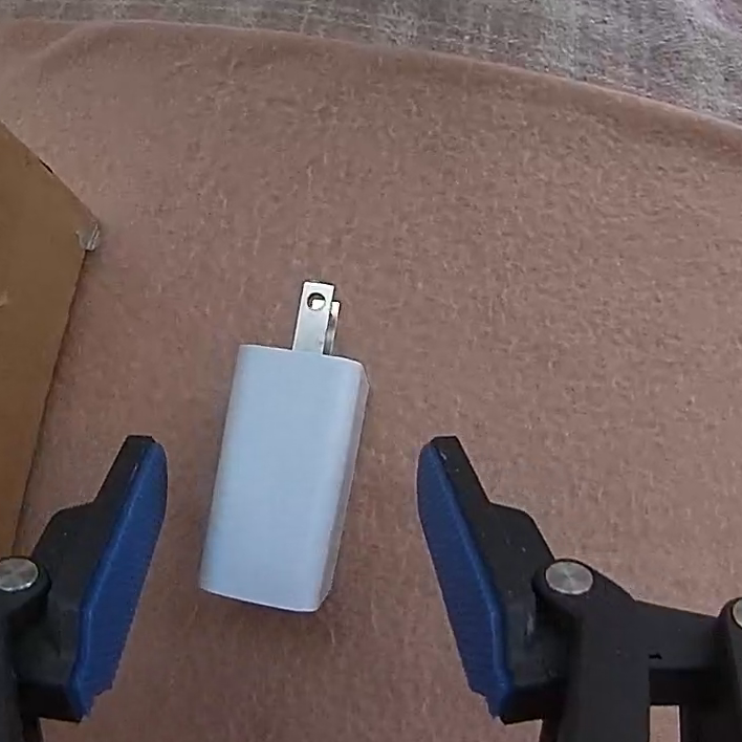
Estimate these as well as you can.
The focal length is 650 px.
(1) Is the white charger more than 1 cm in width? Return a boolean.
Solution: True
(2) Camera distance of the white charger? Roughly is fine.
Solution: Approximately 11 cm
